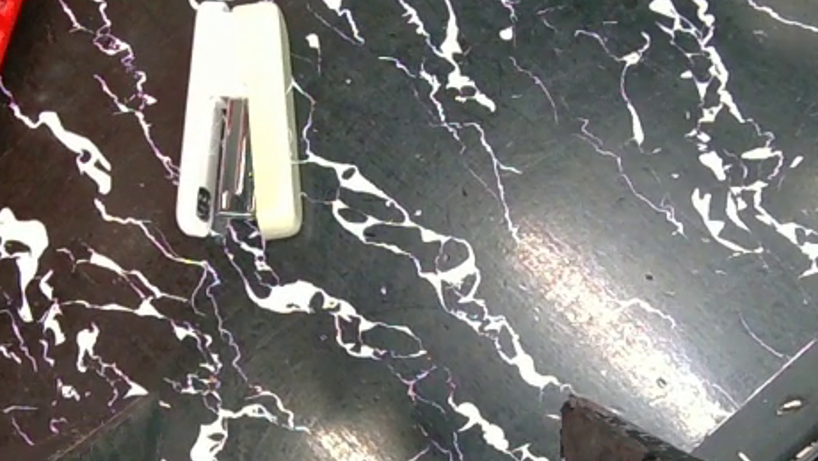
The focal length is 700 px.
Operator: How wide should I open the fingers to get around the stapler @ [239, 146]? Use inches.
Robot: Just about 1.9 inches.
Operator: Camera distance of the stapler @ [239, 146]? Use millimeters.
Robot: I'd estimate 306 millimeters.
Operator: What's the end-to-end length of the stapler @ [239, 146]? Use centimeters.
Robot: About 9.2 centimeters, I think.
